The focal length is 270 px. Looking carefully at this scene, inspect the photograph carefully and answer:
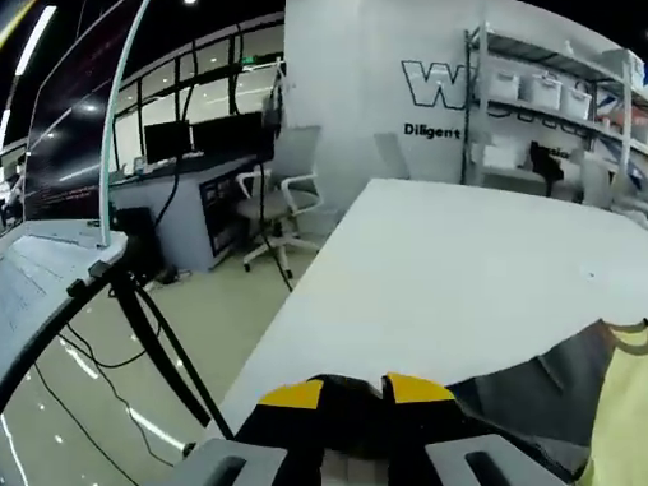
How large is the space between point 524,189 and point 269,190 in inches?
83.82

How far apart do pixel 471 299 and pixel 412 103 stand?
93.83 inches

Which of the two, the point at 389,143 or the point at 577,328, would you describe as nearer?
the point at 577,328

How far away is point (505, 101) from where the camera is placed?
1.409 metres

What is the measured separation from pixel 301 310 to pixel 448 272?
0.683ft

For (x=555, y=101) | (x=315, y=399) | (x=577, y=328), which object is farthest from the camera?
(x=555, y=101)

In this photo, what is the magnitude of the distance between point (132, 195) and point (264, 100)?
53.90 inches

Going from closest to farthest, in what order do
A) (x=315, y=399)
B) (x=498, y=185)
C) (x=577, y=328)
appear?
(x=315, y=399)
(x=577, y=328)
(x=498, y=185)

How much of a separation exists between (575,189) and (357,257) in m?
2.293

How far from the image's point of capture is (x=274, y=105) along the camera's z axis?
2073mm

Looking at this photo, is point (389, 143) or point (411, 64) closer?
point (389, 143)

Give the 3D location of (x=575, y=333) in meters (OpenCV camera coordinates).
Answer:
(0.290, 0.103, 0.197)

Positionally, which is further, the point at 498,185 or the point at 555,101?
the point at 498,185

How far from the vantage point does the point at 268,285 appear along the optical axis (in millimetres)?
1776

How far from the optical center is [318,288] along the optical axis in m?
0.337

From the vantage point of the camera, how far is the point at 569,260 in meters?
0.343

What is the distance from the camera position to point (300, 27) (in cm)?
192.5

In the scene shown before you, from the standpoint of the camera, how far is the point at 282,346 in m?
0.250

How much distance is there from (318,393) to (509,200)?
846 mm

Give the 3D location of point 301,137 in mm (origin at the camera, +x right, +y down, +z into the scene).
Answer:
(-170, -750, 1819)

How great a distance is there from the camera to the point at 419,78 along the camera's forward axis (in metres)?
2.040

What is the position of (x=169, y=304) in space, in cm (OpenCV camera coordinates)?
(-107.6, 40.0, 160.8)

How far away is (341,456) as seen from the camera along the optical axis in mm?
143
